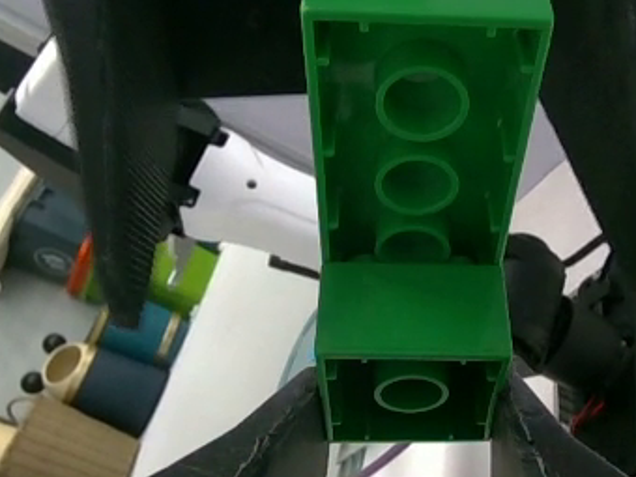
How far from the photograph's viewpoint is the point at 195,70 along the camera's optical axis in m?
0.170

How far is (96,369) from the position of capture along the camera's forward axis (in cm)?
235.1

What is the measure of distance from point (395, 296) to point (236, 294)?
87.19 inches

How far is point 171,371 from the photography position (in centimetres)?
248.3

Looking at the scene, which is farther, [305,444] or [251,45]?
[251,45]

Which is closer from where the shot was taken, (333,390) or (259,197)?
(333,390)

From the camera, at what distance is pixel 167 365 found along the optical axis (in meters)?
2.480

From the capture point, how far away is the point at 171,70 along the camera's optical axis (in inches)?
6.38

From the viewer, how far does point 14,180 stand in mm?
2678

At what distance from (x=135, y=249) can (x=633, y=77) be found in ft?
0.276

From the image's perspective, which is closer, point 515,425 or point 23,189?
point 515,425

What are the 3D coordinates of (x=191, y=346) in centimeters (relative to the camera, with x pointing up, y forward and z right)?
(-35.3, 244.6, -40.0)

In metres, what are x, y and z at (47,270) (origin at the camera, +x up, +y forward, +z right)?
(-0.111, 2.604, -0.885)

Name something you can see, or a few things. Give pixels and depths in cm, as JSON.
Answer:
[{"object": "green lego", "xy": [419, 202], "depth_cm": 11.6}]

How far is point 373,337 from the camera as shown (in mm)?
118

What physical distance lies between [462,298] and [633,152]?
0.036 meters

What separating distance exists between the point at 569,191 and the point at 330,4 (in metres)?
0.697

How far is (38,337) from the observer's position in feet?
8.279
